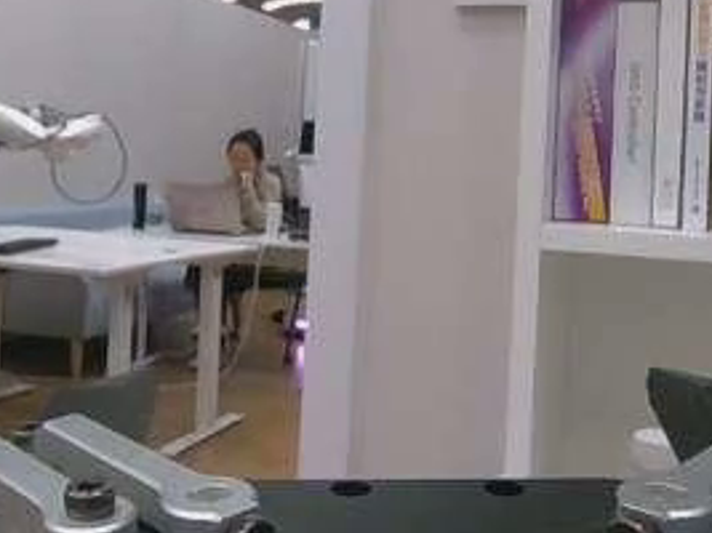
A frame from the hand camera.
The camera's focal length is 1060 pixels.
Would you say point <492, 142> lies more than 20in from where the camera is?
Yes.
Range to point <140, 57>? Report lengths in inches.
About 231.4in.
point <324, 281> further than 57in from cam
No.
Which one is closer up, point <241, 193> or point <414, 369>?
Point <414, 369>.
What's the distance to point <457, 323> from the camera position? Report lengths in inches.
About 40.1in.
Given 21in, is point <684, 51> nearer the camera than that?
No.
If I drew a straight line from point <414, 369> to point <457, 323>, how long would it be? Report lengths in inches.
About 2.5in.
